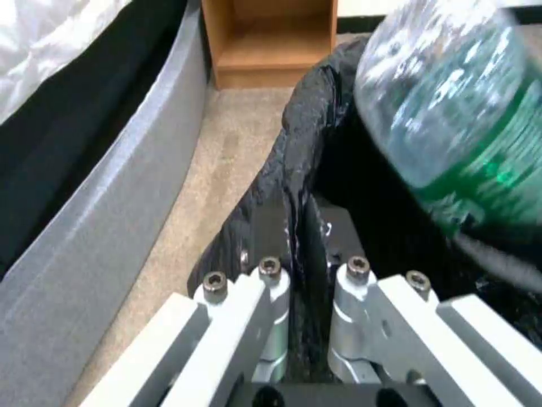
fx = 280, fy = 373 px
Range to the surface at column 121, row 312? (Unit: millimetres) ~544 mm.
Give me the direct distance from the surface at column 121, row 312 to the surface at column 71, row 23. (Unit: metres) ~0.387 m.
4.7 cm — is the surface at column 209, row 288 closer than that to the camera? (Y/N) N.
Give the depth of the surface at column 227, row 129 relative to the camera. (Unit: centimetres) ~84.4 cm.
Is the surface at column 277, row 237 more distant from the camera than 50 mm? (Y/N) Y.
